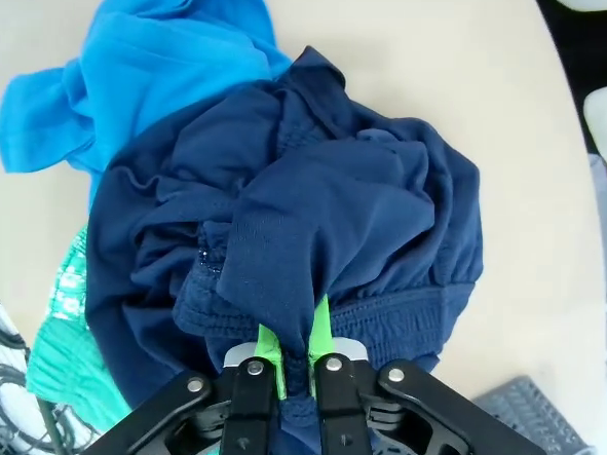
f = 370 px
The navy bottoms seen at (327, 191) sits 6 inches from the camera.
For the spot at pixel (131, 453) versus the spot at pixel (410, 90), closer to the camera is the spot at pixel (131, 453).
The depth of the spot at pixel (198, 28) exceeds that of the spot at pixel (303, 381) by 3 inches.
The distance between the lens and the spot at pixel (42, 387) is 7 inches.
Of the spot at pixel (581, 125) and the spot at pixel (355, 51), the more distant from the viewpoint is the spot at pixel (581, 125).
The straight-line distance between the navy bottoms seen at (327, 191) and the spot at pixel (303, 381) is 3 inches.
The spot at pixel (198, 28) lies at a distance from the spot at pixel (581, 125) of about 17 inches.
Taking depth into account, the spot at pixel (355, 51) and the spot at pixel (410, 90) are 2 inches apart.
